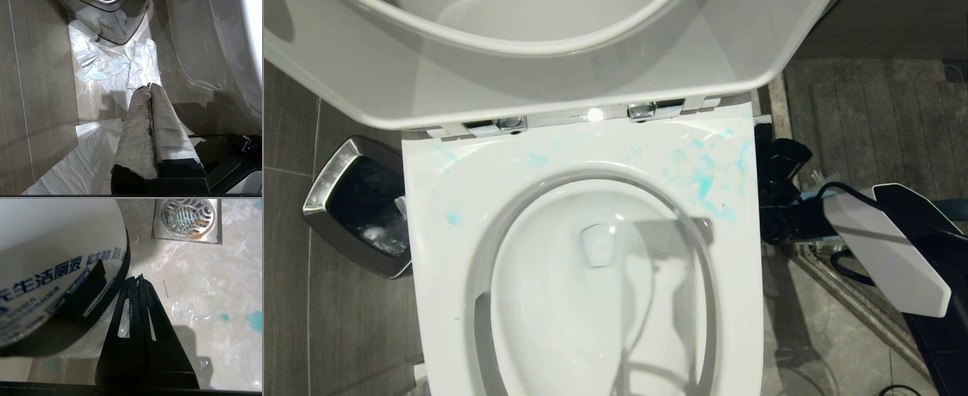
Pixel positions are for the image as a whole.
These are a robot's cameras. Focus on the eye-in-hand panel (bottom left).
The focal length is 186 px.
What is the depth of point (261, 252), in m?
0.275
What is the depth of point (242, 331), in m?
0.239
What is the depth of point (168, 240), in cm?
29.5
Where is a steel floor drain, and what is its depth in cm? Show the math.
Position in the image: (186, 215)
Edges: (153, 216), (221, 216)
Apparent size = 221 - 153 = 68 px
Physical size ≈ 11.1 cm
Distance = focal length · physical size / apparent size = 186 · 11.1 / 68 = 30.4 cm
